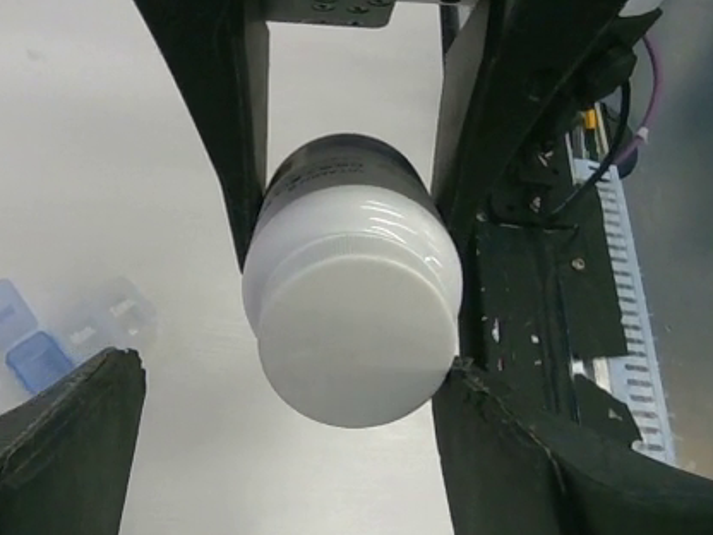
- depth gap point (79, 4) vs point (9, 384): 15 cm
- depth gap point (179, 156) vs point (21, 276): 7 cm
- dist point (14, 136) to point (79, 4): 14 cm
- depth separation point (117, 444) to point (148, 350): 29 cm
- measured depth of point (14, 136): 46 cm
